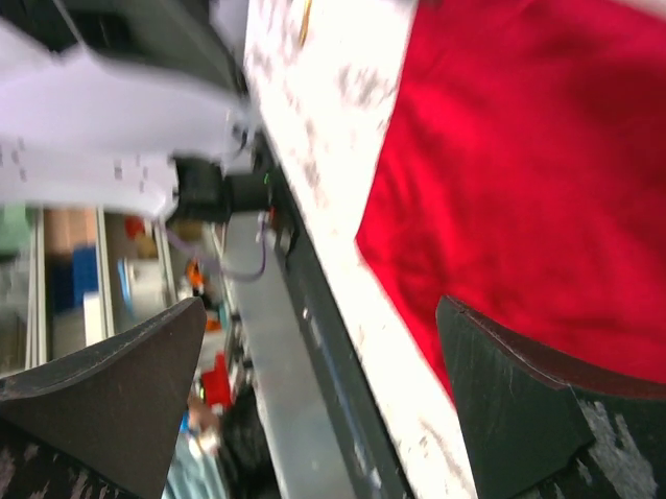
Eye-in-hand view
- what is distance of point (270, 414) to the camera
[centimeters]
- 82.1 centimeters.
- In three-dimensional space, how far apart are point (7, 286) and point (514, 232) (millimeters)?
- 2617 millimeters.
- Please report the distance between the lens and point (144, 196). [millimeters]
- 472 millimeters.
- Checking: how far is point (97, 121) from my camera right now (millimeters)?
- 727 millimeters.
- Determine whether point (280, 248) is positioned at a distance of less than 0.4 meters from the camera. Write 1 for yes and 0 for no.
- 0
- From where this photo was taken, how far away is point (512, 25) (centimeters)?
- 19.5 centimeters.
